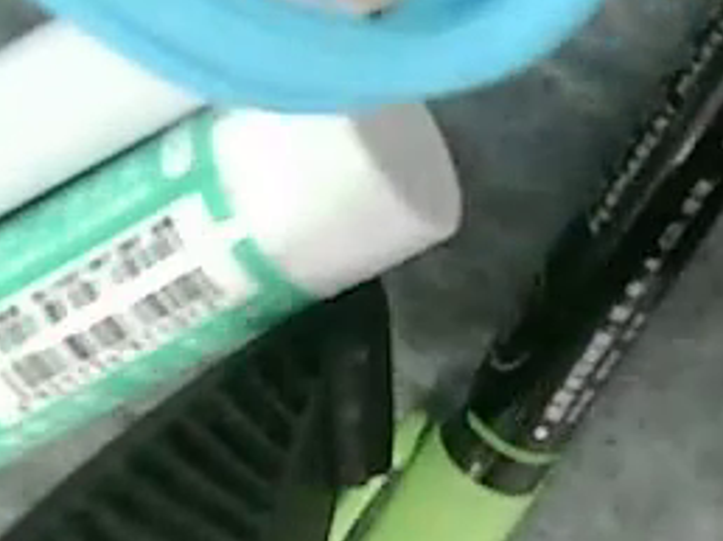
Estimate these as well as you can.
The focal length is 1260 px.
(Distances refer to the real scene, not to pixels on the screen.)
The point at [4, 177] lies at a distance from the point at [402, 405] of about 2 inches.
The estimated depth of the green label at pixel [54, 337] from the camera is 5 inches.
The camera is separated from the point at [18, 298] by 5 inches.
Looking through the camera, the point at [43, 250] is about 5 inches away.
